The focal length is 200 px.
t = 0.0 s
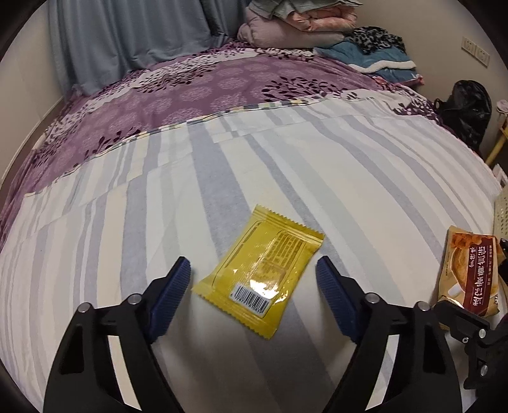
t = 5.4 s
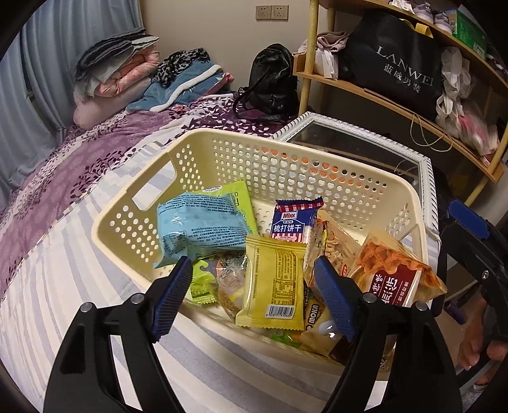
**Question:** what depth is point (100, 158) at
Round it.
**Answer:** 59 centimetres

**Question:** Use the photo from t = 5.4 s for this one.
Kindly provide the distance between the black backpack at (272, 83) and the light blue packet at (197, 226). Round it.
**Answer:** 67 centimetres

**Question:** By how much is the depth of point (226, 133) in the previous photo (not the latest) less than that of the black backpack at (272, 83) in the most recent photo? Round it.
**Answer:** 30 centimetres

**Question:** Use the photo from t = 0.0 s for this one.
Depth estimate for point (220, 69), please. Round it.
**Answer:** 59 centimetres

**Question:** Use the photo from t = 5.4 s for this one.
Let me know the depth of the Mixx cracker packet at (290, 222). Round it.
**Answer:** 19 centimetres

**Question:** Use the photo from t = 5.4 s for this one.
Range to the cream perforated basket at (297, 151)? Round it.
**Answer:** 20 centimetres

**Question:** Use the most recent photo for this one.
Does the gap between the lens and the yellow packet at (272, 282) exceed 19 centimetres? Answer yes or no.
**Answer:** no

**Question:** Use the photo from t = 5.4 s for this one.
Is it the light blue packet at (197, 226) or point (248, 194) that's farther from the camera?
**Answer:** point (248, 194)

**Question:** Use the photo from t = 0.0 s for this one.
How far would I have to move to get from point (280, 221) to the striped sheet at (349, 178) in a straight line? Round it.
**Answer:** 9 centimetres

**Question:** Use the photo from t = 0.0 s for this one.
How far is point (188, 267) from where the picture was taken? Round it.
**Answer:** 11 centimetres

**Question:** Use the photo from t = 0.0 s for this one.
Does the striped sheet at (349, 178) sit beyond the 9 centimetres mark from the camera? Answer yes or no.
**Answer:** yes

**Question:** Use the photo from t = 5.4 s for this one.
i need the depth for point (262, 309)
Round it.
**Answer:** 13 centimetres

